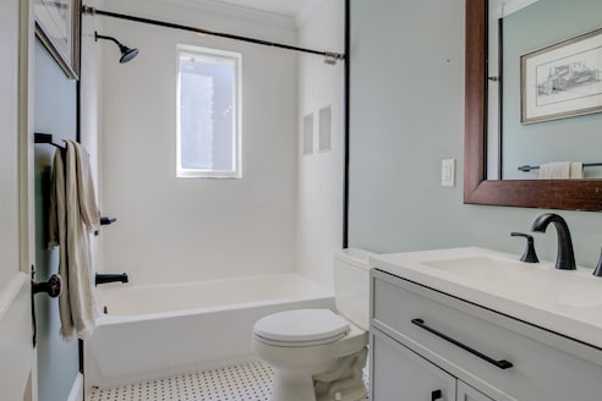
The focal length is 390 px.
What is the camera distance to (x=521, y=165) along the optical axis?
4.42 ft

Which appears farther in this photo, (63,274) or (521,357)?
(63,274)

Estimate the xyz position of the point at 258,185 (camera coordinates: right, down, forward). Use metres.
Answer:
(-0.35, -0.13, 3.21)

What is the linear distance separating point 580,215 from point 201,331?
6.28 feet

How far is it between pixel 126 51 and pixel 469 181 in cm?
196

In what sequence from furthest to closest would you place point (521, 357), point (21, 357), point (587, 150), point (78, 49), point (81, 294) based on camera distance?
point (78, 49), point (81, 294), point (587, 150), point (521, 357), point (21, 357)

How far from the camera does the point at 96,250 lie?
2.39 meters

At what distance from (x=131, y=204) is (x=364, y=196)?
1.69 m

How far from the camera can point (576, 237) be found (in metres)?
1.18

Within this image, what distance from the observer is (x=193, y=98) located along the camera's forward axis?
308 cm

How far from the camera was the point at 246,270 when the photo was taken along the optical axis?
3.19 meters

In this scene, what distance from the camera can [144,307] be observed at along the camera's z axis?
2.81 meters

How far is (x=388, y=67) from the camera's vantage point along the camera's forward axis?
2089mm

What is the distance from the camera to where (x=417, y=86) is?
1860 mm

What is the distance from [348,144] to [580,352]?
6.30ft

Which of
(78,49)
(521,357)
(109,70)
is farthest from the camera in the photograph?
(109,70)

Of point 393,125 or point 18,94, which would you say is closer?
point 18,94

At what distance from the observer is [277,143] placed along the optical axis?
10.6 ft

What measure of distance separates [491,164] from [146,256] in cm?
242

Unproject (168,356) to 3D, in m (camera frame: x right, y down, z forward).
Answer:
(-0.73, 0.86, 2.16)

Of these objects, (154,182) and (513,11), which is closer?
(513,11)

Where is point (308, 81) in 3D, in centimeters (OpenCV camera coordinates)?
(7, -94, 305)

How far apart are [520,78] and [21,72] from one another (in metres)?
1.45
